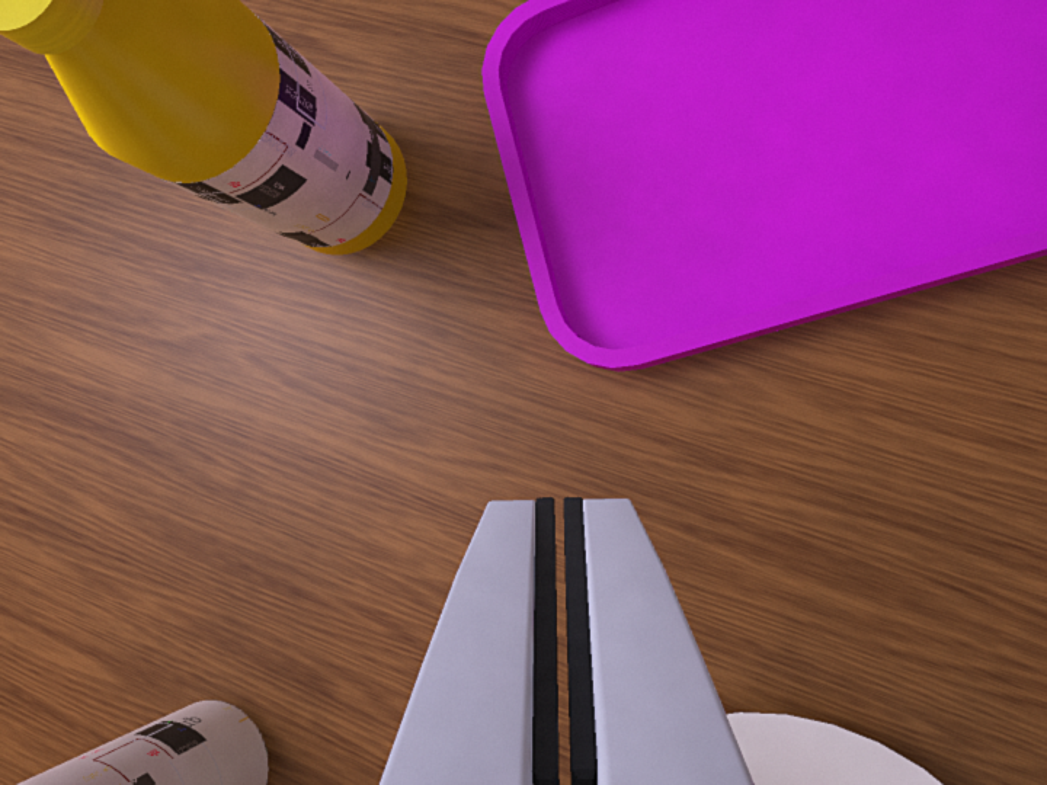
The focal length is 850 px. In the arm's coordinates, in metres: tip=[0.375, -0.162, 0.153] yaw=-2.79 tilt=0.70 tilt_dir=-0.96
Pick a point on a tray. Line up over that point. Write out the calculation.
Tray: at (762, 160)
Spot straight below the gripper: (692, 470)
Gap right in the image: about 0.030 m
Gap up in the image: about 0.117 m
Image right, in the arm's axes = (cos(yaw), sin(yaw)) = (cos(-2.79), sin(-2.79)) = (-0.939, -0.344)
Image up, in the arm's axes = (-sin(yaw), cos(yaw)) = (0.344, -0.939)
Move = gap right * image right + gap up * image up = 0.030 * (-0.939, -0.344) + 0.117 * (0.344, -0.939) = (0.012, -0.120) m
New position = tip + move = (0.375, -0.162) + (0.012, -0.120) = (0.387, -0.282) m
Distance to move = sqrt(0.012^2 + (-0.120)^2) = 0.121 m
Already lined up (within 0.02 m)? 0.121 >= 0.02, so no
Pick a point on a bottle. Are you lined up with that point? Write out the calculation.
Bottle: at (221, 112)
Spot straight below the gripper: (692, 470)
Gap right in the image: about -0.124 m
Gap up in the image: about 0.108 m
Image right, in the arm's axes = (cos(yaw), sin(yaw)) = (cos(-2.79), sin(-2.79)) = (-0.939, -0.344)
Image up, in the arm's axes = (-sin(yaw), cos(yaw)) = (0.344, -0.939)
Move = gap right * image right + gap up * image up = -0.124 * (-0.939, -0.344) + 0.108 * (0.344, -0.939) = (0.154, -0.059) m
New position = tip + move = (0.375, -0.162) + (0.154, -0.059) = (0.529, -0.221) m
Distance to move = sqrt(0.154^2 + (-0.059)^2) = 0.165 m
Lined up (within 0.02 m)? 0.165 >= 0.02, so no
